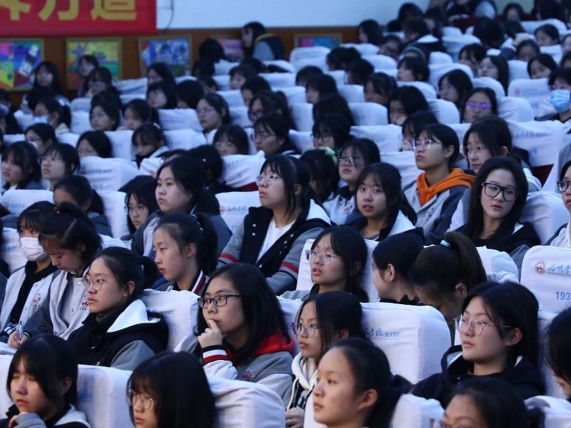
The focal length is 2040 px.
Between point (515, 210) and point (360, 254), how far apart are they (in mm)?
1075

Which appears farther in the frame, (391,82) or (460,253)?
(391,82)

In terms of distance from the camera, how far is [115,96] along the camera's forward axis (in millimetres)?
15289

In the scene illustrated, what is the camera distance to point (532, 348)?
5.17 metres

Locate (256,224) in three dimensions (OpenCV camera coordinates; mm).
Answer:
(-121, 46, 8566)

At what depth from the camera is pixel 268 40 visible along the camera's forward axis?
19114mm

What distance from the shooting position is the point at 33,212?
8187mm

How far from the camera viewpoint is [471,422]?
4250 millimetres

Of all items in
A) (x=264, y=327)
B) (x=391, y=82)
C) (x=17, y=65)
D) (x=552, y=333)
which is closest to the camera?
(x=552, y=333)

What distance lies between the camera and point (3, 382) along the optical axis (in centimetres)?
594

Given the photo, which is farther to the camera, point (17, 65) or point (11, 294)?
point (17, 65)

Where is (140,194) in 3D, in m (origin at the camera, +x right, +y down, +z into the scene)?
(-0.70, -0.10, 9.83)

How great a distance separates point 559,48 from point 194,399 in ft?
38.9

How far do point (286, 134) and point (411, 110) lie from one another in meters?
1.10

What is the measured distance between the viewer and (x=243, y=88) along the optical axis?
1523 cm

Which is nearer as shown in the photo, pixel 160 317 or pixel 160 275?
pixel 160 317

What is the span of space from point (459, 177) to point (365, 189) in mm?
1083

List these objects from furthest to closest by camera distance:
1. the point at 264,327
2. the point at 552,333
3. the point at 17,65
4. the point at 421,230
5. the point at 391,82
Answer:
the point at 17,65, the point at 391,82, the point at 421,230, the point at 264,327, the point at 552,333

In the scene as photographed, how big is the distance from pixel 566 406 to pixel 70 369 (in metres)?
1.59

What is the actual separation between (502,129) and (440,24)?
1009cm

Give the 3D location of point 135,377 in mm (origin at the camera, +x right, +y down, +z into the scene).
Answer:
(-377, 411, 5119)

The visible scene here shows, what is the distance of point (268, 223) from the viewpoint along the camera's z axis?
8.57 metres

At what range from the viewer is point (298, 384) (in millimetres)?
5686
